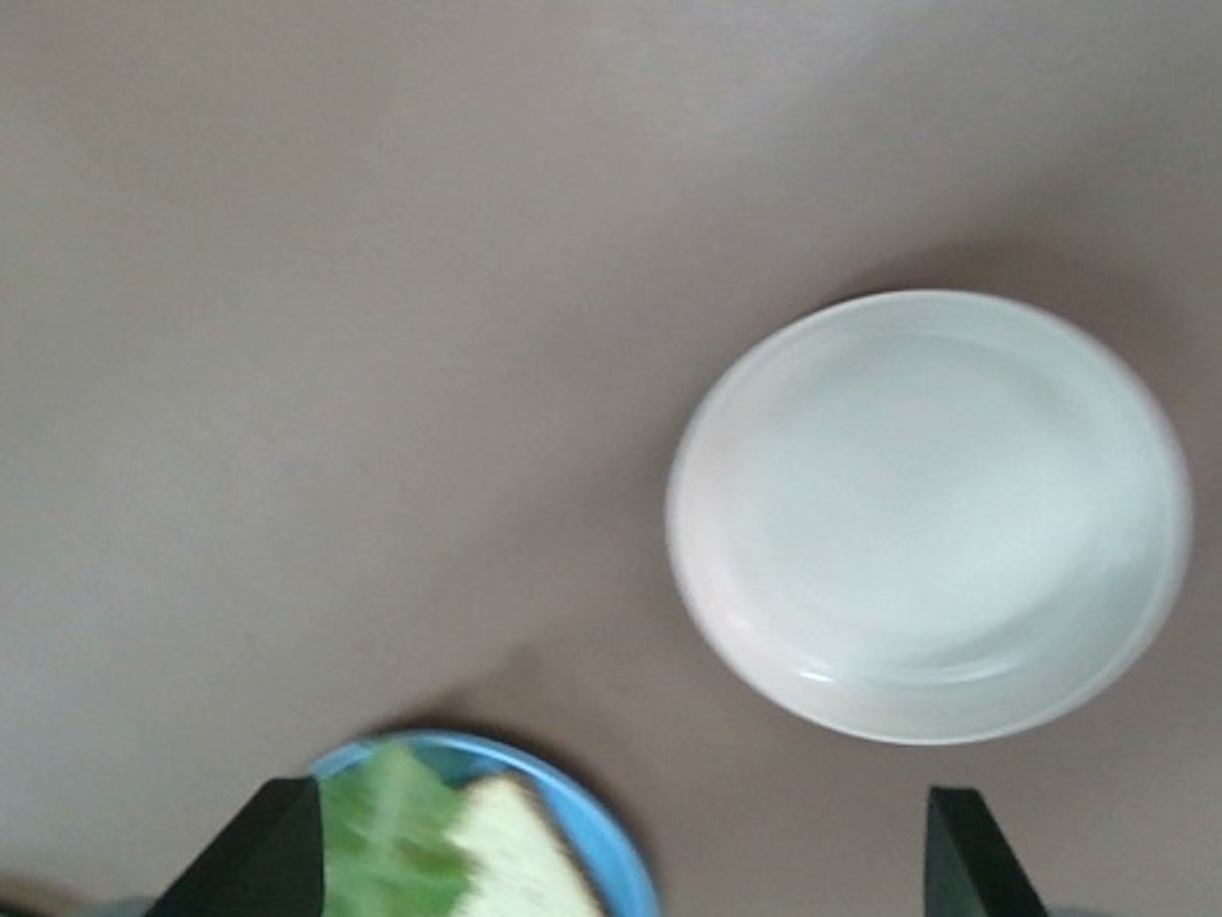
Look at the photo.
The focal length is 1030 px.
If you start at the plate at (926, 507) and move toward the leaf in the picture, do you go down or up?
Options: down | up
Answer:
down
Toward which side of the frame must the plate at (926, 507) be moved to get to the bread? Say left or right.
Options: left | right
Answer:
left
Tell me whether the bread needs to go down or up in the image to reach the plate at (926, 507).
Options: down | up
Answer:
up
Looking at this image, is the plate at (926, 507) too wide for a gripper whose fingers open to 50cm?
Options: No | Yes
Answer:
No
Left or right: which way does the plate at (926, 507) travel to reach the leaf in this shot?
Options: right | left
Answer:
left
